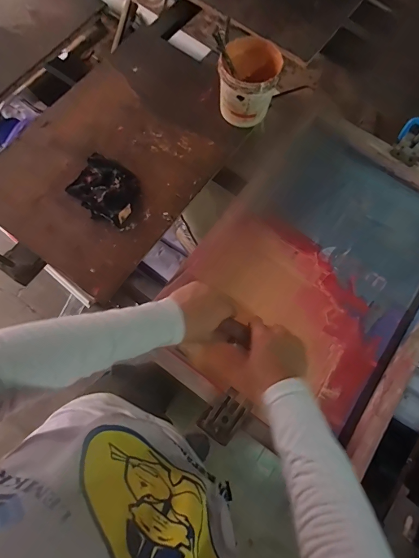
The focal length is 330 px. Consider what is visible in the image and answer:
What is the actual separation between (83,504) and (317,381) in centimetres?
47.2

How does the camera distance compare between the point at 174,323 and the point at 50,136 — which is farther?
the point at 50,136

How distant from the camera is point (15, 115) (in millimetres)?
1601

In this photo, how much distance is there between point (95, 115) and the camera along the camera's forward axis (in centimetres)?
77.9

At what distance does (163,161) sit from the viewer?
0.74 metres

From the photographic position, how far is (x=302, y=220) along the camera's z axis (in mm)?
701

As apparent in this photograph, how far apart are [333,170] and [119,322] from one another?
0.59m

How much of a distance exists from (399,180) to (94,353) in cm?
74.2

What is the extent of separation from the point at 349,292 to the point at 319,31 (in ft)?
2.63

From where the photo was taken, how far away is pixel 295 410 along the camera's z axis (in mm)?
431

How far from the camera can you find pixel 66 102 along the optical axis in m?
0.79

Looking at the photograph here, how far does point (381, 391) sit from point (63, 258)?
639mm

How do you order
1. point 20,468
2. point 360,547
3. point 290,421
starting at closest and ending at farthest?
point 20,468
point 360,547
point 290,421

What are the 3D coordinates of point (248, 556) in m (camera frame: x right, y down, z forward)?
(0.156, 1.103, 1.325)

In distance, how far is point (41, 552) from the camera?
0.643 feet

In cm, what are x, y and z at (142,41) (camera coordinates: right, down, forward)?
(-19.6, -69.4, 97.5)

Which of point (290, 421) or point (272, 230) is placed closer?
point (290, 421)

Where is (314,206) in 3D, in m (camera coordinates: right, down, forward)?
(0.223, -0.155, 0.711)

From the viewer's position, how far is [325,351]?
63.4 cm

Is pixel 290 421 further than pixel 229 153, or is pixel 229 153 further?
pixel 229 153

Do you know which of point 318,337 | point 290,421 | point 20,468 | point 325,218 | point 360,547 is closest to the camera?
point 20,468

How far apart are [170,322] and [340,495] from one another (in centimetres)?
27.9

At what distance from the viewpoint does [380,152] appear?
0.73 m
